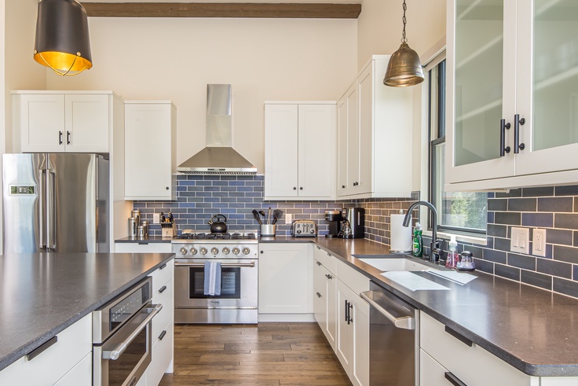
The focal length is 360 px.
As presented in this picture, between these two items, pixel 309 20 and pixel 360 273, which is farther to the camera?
pixel 309 20

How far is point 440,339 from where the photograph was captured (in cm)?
132

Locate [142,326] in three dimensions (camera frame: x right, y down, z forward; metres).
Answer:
(-0.73, 0.66, 1.71)

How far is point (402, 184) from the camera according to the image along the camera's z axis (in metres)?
2.95

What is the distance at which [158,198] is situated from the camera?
3.96m

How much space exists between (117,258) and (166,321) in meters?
0.55

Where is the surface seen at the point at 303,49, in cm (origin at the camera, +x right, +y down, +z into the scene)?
(15, -172, 453)

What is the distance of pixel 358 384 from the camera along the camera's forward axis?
2.26 meters

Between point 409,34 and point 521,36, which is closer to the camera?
point 521,36

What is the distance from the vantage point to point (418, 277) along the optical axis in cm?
191

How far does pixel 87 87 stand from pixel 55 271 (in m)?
3.22

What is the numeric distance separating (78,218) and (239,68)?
2525mm

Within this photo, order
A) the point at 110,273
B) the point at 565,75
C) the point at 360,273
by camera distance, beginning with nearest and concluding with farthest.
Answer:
the point at 565,75
the point at 110,273
the point at 360,273

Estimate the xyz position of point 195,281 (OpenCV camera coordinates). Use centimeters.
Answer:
(-99, 93, 368)

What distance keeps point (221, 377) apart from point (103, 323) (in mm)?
1509

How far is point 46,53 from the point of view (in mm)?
1981

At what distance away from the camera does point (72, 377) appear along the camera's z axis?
113 cm

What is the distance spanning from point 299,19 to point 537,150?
3.79m

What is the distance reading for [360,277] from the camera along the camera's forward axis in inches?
88.0

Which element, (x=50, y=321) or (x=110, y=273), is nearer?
(x=50, y=321)

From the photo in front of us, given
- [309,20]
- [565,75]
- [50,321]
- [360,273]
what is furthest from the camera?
[309,20]

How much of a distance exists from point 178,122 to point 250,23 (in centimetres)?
149

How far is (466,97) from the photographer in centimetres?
182
